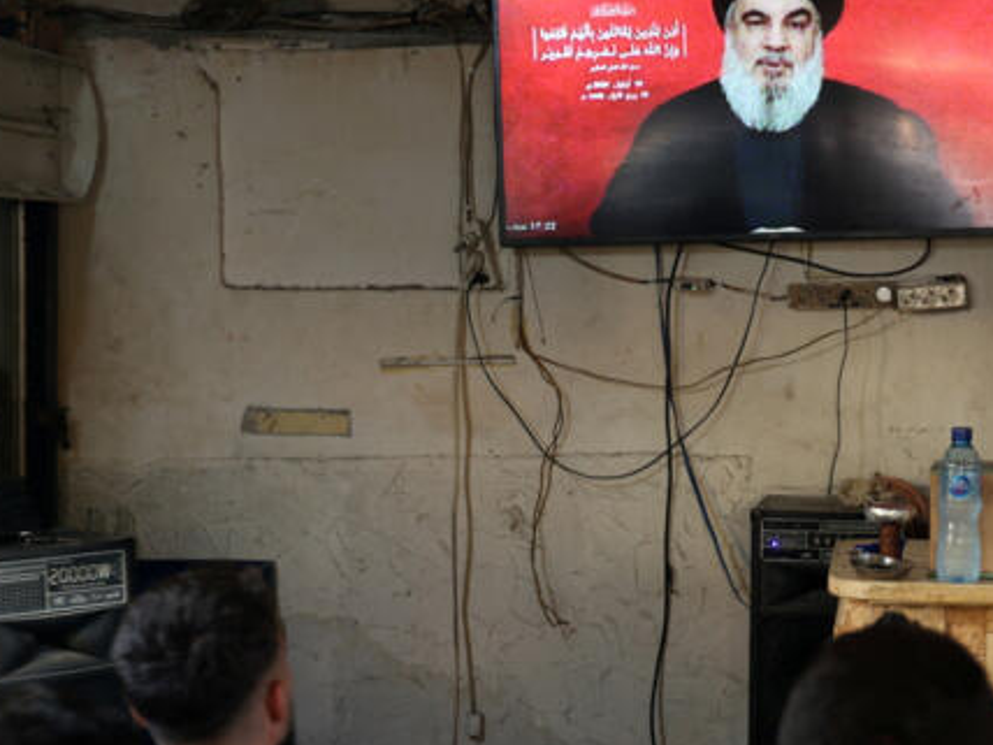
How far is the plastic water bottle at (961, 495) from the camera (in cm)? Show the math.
Endpoints: (958, 425), (957, 583)
True span ≈ 32.5 cm
Span in pixels = √((958 - 957)² + (583 - 425)²) = 158 px
Focal length ≈ 1730 px
Depth = focal length · true span / span in pixels = 1730 · 32.5 / 158 = 355.9 cm
